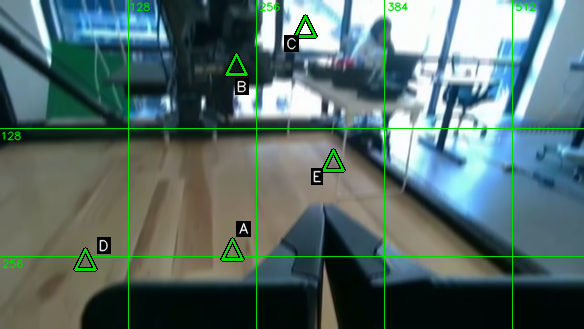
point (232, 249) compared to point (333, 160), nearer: point (232, 249)
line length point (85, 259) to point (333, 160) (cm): 44.7
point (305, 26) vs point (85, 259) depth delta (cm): 283.8
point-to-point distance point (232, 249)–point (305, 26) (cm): 323.3
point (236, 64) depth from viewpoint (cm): 45.1
